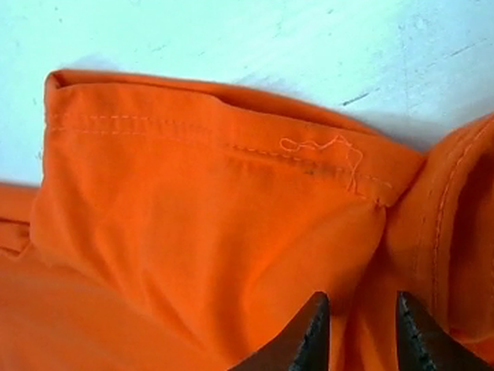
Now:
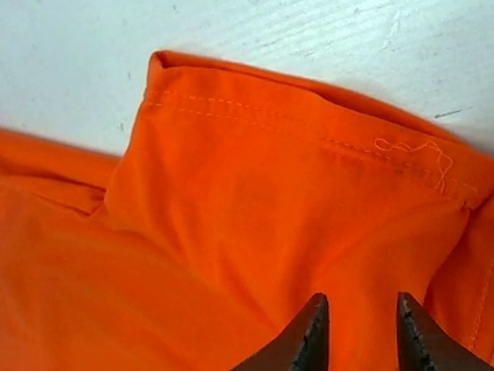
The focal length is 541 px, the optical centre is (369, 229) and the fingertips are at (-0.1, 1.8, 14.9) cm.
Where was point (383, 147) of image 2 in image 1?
[290, 147]
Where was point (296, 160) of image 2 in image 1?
[205, 173]
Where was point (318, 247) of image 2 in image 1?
[240, 265]
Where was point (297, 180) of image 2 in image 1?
[210, 194]
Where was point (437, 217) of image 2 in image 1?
[354, 219]
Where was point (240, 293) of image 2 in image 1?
[173, 322]
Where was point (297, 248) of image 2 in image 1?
[218, 269]
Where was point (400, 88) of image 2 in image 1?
[300, 77]
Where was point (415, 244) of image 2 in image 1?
[335, 252]
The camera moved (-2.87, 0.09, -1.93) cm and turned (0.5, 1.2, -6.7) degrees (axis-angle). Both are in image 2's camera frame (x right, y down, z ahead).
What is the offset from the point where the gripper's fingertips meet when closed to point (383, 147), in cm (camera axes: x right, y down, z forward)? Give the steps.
Match in image 1: (290, 147)
Lens distortion: small
Corrected for the turn = (290, 147) rotated by (-0.5, -1.2, 6.7) degrees = (288, 142)
Disparity in x = 288 - 383 = -95 px
Pixels from centre = 288 - 369 = -81 px
Depth = (focal length × move right - pixels from centre × move ahead) / disparity = (541 × (-2.87) - (-81) × (-1.93)) / (-95) = (-1552.67 - 156.33) / (-95) = -1709 / (-95) = 18.0 cm
Right of the camera = (x - centre x) × depth / focal length = (383 - 369) × 18.0 / 541 = 0.5 cm
Down from the camera = (y - centre y) × depth / focal length = (147 - 229) × 18.0 / 541 = -2.7 cm
From the fingertips = (right, down, depth) - fingertips = (0.5, -2.7, 18.0) - (-0.1, 1.8, 14.9) = (0.6, -4.5, 3.1) cm
If I closed now, would that point be between the fingertips? no
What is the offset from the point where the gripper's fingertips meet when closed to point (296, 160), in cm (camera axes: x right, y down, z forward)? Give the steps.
Match in image 1: (205, 173)
Lens distortion: small
Corrected for the turn = (205, 173) rotated by (-0.5, -1.2, 6.7) degrees = (200, 158)
Disparity in x = 200 - 296 = -96 px
Pixels from centre = 200 - 369 = -169 px
Depth = (focal length × move right - pixels from centre × move ahead) / disparity = (541 × (-2.87) - (-169) × (-1.93)) / (-96) = (-1552.67 - 326.17) / (-96) = -1878.84 / (-96) = 19.6 cm
Right of the camera = (x - centre x) × depth / focal length = (296 - 369) × 19.6 / 541 = -2.6 cm
Down from the camera = (y - centre y) × depth / focal length = (160 - 229) × 19.6 / 541 = -2.5 cm
From the fingertips = (right, down, depth) - fingertips = (-2.6, -2.5, 19.6) - (-0.1, 1.8, 14.9) = (-2.5, -4.3, 4.7) cm
If I closed now, would that point be between the fingertips? no
